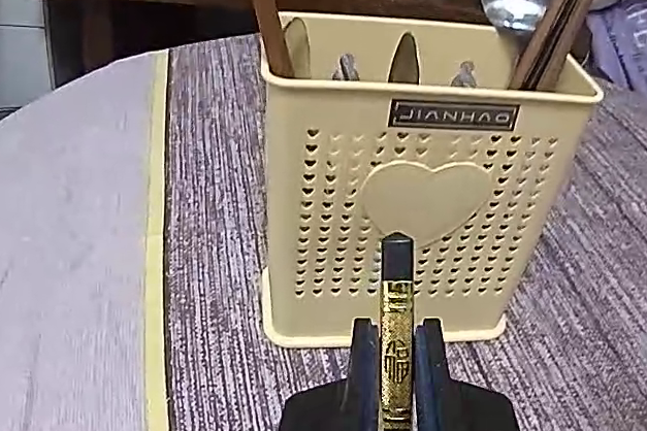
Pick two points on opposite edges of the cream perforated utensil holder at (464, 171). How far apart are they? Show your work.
Real span ≈ 13.3 cm
Edge pixels: (267, 181), (565, 179)
Span in pixels = √((565 − 267)² + (181 − 179)²) = 298 px
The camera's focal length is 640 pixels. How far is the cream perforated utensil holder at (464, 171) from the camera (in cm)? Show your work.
Distance = focal length × real span / span in pixels = 640 × 13.3 / 298 = 28.6 cm
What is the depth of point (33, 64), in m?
0.900
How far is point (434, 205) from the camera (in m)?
0.278
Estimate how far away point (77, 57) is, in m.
0.948
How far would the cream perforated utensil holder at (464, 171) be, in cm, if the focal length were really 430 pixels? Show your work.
Distance = focal length × real span / span in pixels = 430 × 13.3 / 298 = 19.2 cm
